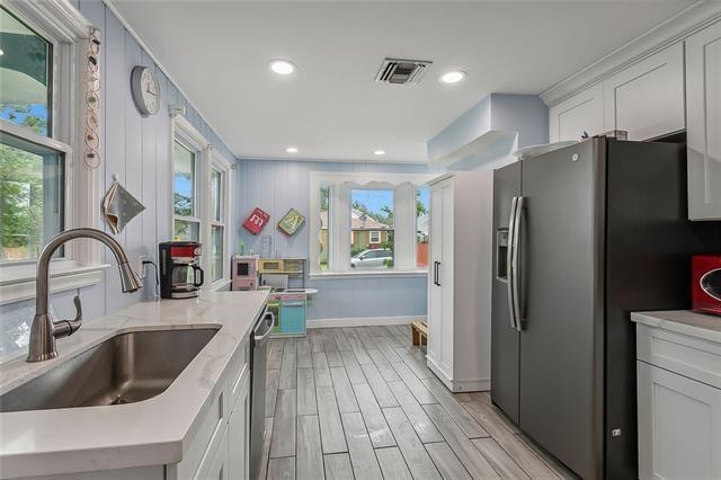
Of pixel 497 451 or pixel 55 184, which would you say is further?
pixel 497 451

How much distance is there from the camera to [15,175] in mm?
1235

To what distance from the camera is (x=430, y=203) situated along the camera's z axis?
3.48 metres

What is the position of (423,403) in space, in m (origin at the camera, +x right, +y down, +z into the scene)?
(0.49, 1.28, 2.81)

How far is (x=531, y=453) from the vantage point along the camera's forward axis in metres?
2.16

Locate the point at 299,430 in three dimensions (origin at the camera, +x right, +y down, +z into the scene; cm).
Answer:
(-42, 129, 243)

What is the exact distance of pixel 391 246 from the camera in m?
5.52

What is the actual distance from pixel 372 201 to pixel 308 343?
7.47 ft

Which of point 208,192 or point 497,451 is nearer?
point 497,451

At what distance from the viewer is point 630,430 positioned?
1.83 meters

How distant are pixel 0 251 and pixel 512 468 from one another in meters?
2.52

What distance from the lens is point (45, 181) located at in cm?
138

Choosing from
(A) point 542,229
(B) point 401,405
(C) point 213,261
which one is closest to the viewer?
(A) point 542,229

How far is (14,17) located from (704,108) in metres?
2.98

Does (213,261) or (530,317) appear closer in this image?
(530,317)

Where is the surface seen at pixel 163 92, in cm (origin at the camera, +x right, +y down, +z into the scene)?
(-131, -98, 240)

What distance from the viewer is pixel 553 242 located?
2.06m

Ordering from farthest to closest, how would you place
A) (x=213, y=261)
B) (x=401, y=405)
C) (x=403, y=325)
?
(x=403, y=325) > (x=213, y=261) > (x=401, y=405)

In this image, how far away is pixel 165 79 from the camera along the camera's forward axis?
7.94 feet

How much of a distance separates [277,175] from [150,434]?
15.6 ft

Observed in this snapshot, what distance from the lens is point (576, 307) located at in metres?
1.90

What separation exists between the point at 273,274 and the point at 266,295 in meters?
2.83

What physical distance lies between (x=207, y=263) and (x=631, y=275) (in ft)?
10.5
